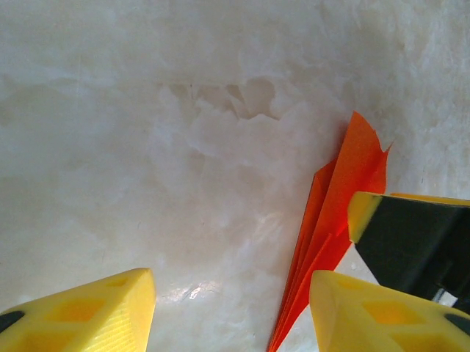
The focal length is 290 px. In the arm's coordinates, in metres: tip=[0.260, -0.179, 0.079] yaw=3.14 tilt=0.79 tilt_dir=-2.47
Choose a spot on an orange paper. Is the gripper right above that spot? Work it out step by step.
Orange paper: at (358, 169)
Where the gripper would land: (151, 245)
Gap right in the image: about 0.184 m
Gap up in the image: about 0.043 m
Image right, in the arm's axes = (cos(yaw), sin(yaw)) = (cos(3.14), sin(3.14)) = (-1.000, 0.002)
Image up, in the arm's axes = (-sin(yaw), cos(yaw)) = (-0.002, -1.000)
Move = gap right * image right + gap up * image up = 0.184 * (-1.000, 0.002) + 0.043 * (-0.002, -1.000) = (-0.184, -0.043) m
Target = tip + move = (0.260, -0.179) + (-0.184, -0.043) = (0.076, -0.222) m
Length of the move = sqrt((-0.184)^2 + (-0.043)^2) = 0.189 m
Lined up (within 0.02 m)? 0.189 >= 0.02, so no
